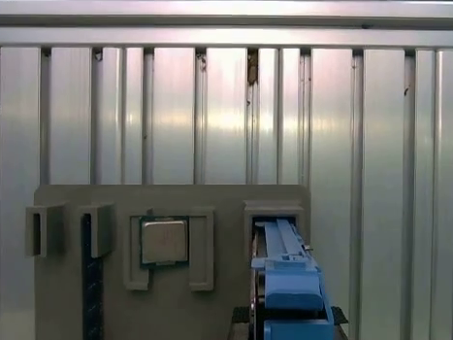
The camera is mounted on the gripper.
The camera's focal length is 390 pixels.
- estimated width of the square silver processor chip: 3.2 centimetres
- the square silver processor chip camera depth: 27.7 centimetres
